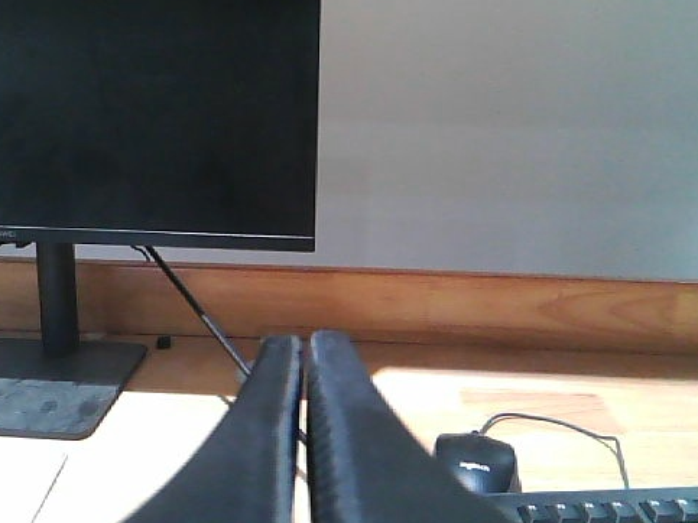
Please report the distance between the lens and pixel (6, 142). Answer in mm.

582 millimetres

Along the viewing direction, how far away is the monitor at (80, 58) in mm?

566 millimetres

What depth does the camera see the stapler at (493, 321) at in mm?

There isn't a stapler in this view.

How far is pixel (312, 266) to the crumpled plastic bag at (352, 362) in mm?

There isn't a crumpled plastic bag in this view.

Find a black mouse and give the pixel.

(477, 461)

